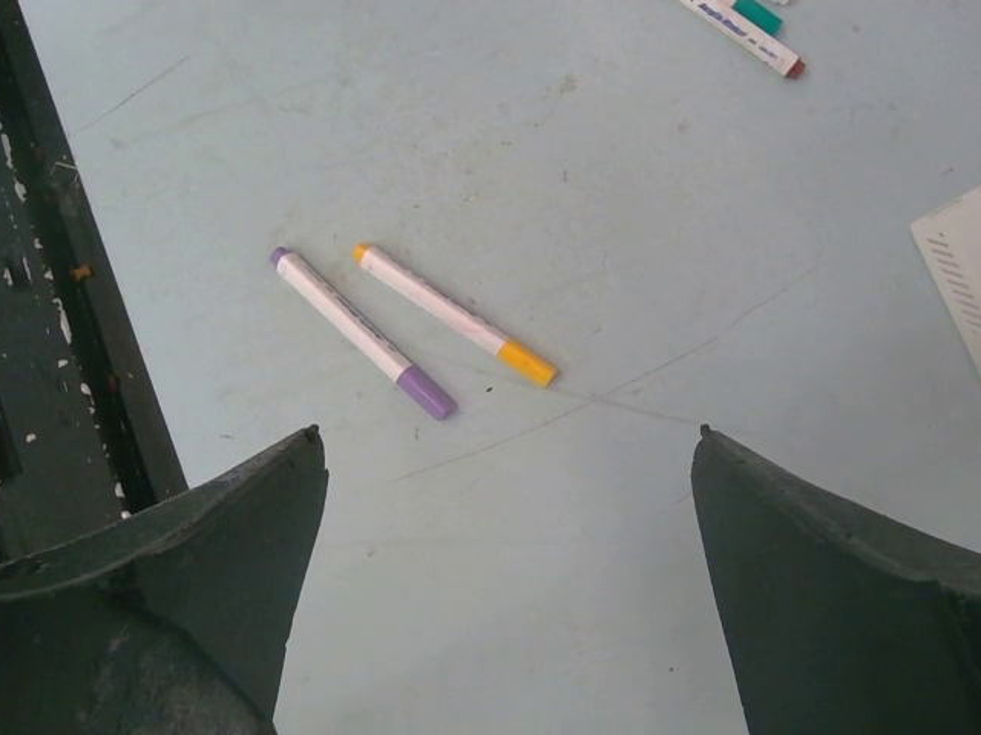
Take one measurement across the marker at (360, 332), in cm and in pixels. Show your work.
Physical span ≈ 12.3 cm
Edge pixels: (273, 251), (448, 414)
Span in the image = sqrt((448 - 273)^2 + (414 - 251)^2) = 239 px
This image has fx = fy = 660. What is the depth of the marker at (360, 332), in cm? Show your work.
Depth = focal length * physical span / span in the image = 660 * 12.3 / 239 = 34.0 cm
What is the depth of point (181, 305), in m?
0.340
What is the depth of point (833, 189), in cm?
38.7
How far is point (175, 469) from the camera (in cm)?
33.0
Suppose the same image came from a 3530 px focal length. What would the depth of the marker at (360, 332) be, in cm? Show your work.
Depth = focal length * physical span / span in the image = 3530 * 12.3 / 239 = 181.7 cm
